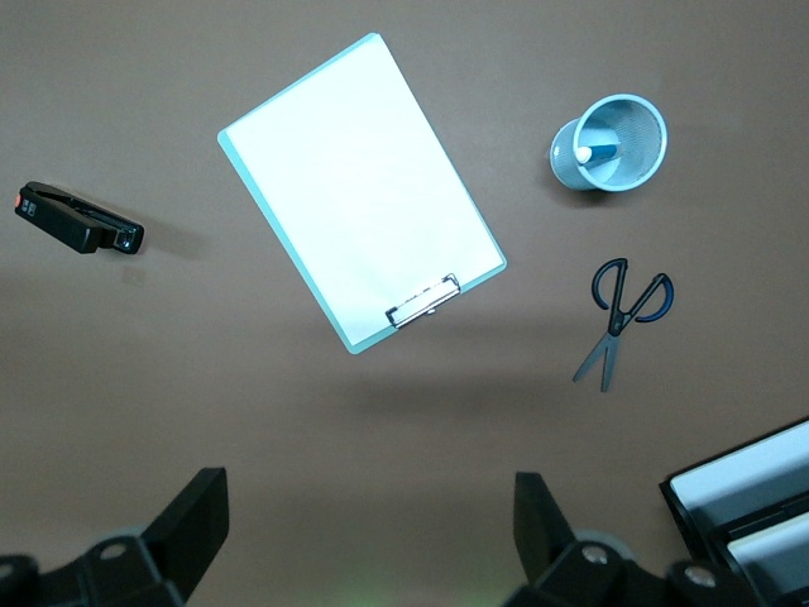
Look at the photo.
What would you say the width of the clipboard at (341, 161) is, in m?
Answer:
Close to 0.220 m.
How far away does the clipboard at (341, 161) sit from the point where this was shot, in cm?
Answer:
It's roughly 57.2 cm from the lens.
